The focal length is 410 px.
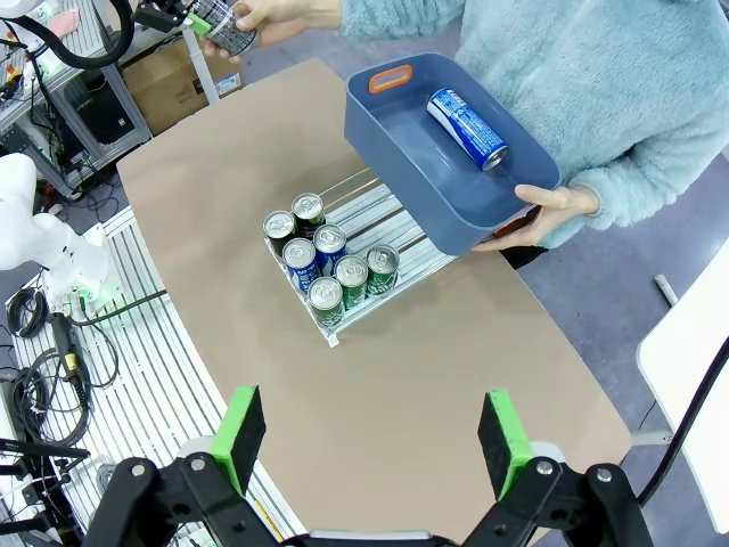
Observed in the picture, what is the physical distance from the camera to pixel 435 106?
56.8cm

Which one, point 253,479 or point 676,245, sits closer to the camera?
point 253,479

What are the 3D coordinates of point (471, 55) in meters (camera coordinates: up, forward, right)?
(0.392, 0.612, 0.185)

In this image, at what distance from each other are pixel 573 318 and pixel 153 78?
2.28 m

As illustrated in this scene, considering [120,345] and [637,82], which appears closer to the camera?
[637,82]

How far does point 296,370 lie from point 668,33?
776 mm

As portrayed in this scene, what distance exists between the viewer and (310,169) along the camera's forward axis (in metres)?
0.85

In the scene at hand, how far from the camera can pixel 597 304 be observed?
169.7 cm

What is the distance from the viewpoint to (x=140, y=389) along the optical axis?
2.673 feet

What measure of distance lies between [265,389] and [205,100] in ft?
6.05

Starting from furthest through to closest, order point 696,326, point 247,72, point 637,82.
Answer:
1. point 247,72
2. point 696,326
3. point 637,82

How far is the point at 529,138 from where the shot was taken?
52.1cm

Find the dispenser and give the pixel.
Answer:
(393,244)

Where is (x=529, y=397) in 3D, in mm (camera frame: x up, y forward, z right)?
(-207, 690, 304)

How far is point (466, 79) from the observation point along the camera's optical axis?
0.55 m

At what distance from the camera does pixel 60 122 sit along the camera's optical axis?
5.460ft

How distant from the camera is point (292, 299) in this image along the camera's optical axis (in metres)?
0.75

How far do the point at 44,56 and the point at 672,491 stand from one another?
3.37m
